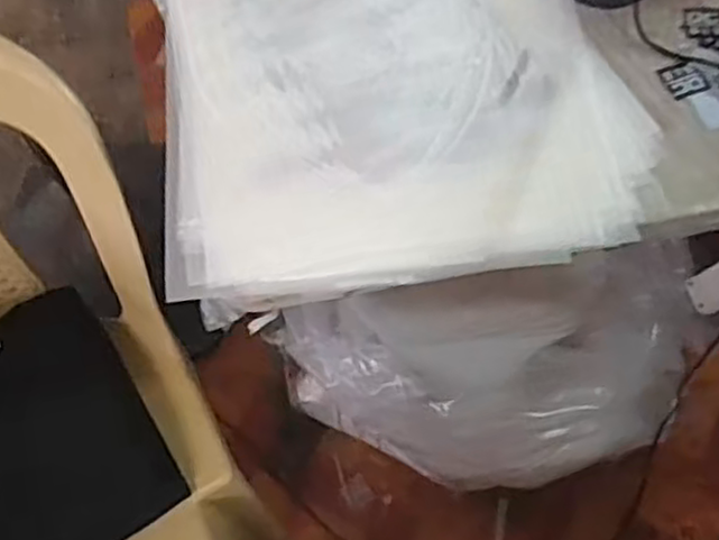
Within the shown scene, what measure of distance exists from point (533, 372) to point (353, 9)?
1.375 feet

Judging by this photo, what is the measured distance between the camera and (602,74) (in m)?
0.76

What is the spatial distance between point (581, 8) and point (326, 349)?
42.6cm

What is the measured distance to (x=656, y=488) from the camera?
4.420 feet

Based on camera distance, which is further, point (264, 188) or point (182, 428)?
point (182, 428)

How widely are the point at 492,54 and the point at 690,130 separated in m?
0.20

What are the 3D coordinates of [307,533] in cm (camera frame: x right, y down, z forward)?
(-8.5, 43.4, 131.6)

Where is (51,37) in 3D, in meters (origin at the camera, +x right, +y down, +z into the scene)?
(-0.684, -0.514, 1.776)

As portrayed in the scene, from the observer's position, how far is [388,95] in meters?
0.74

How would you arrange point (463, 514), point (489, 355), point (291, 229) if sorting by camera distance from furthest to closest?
point (463, 514) → point (489, 355) → point (291, 229)

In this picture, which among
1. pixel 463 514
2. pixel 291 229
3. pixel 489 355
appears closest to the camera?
pixel 291 229

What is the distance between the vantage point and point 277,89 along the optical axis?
738 mm

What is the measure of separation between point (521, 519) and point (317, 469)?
1.144 ft

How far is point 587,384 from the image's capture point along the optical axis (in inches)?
33.84

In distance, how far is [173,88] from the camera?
74.1 cm

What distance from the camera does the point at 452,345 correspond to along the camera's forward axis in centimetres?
83.9

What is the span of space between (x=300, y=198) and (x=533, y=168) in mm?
206

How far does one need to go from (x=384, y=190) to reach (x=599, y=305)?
1.352ft

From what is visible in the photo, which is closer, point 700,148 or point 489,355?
point 700,148

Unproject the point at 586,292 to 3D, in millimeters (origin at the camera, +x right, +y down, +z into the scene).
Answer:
(277, 28, 982)

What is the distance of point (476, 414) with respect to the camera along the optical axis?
87.3 centimetres

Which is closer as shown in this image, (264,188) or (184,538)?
(264,188)

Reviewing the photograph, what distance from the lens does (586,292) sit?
982 mm
